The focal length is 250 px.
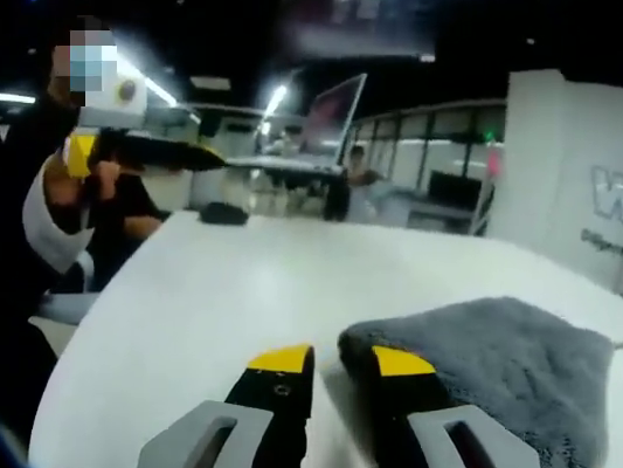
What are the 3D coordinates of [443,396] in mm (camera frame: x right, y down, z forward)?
(41, 52, 58)

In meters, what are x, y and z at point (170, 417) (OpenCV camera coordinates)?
(-0.070, 0.086, 0.080)

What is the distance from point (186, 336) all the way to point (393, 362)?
0.401 ft

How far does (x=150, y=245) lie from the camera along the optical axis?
21.5 centimetres

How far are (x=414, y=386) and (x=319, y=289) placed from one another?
0.161m

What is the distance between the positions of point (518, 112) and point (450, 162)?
161.9 centimetres

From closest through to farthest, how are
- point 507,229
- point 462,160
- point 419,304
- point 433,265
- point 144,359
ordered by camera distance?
point 144,359 → point 419,304 → point 433,265 → point 507,229 → point 462,160

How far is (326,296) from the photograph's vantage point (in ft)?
0.710

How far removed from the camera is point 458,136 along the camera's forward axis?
317.4cm

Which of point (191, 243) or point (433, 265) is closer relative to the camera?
point (191, 243)

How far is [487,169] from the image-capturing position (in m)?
2.780

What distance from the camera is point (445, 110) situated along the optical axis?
10.982ft

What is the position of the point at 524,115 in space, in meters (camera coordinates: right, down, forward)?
(2.253, -1.304, 1.691)

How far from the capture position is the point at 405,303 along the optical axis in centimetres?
23.1

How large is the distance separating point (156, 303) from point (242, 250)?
0.121 meters

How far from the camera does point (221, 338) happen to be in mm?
141

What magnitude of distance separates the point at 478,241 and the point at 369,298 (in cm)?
62.7

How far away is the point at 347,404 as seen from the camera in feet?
0.375

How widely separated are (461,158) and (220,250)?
3975mm

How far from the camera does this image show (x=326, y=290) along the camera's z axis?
226mm

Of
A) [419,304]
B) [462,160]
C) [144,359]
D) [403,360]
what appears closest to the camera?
[403,360]

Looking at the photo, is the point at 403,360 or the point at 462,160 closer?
the point at 403,360

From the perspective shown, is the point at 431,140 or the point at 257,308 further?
the point at 431,140
